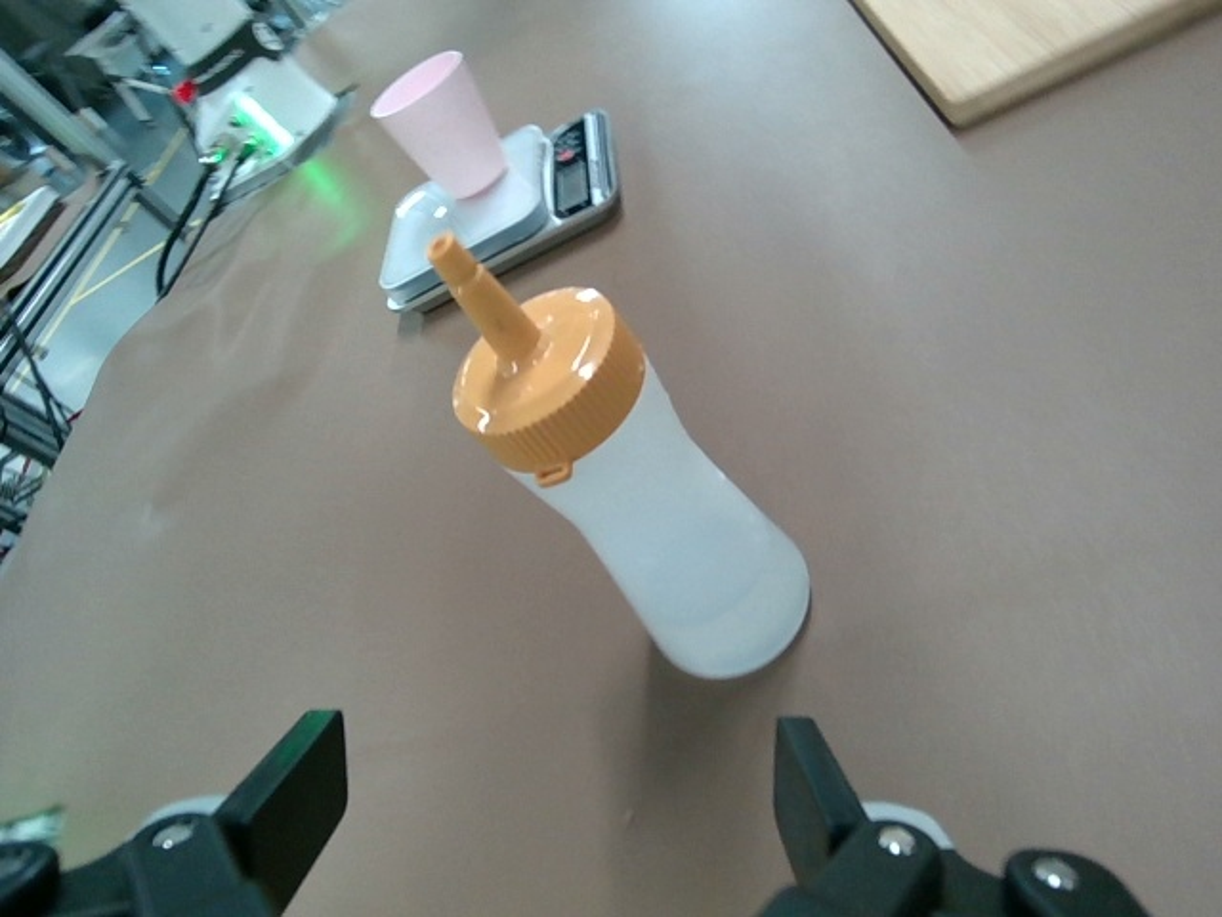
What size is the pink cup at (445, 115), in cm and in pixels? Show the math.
Real size: about 10.7 cm
Opposite edges: (405, 73), (501, 174)
Apparent size = sqrt((501 - 405)^2 + (174 - 73)^2) = 139 px
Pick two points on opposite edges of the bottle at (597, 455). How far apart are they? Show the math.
Real size: about 4.6 cm
Opposite edges: (545, 501), (666, 395)
Apparent size = sqrt((666 - 545)^2 + (501 - 395)^2) = 161 px
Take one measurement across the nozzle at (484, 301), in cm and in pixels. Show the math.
Real size: about 3.7 cm
Opposite edges: (434, 241), (529, 356)
Apparent size = sqrt((529 - 434)^2 + (356 - 241)^2) = 149 px
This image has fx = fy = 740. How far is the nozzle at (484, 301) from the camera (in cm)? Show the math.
Distance from the camera = focal length * real size / apparent size = 740 * 3.7 / 149 = 18.4 cm
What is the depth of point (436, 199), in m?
0.61
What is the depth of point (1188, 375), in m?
0.28
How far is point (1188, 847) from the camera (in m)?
0.20
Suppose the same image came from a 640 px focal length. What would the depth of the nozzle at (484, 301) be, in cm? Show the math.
Distance from the camera = focal length * real size / apparent size = 640 * 3.7 / 149 = 15.9 cm
